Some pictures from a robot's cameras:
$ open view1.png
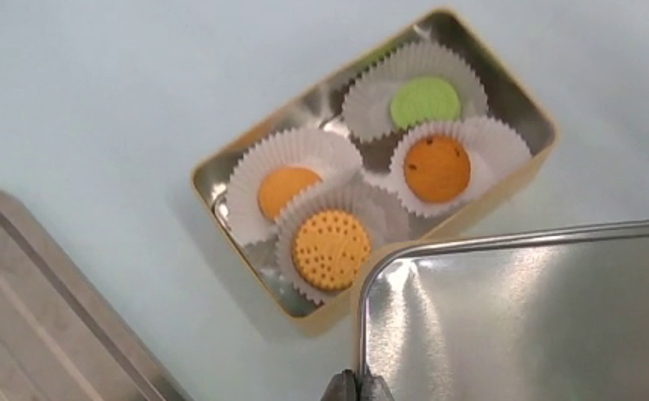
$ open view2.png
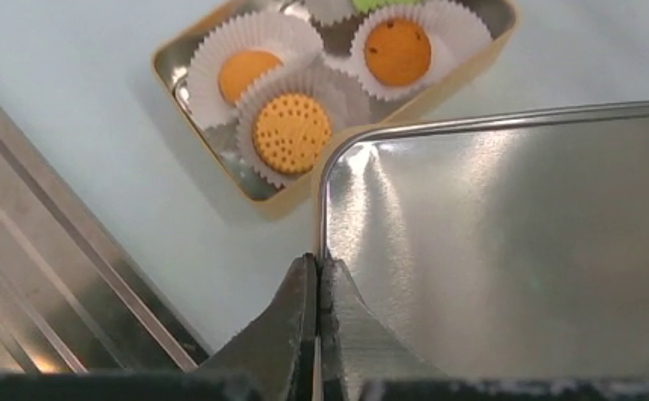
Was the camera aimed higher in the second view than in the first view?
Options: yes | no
no
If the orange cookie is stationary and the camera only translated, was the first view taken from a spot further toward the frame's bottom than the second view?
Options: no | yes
no
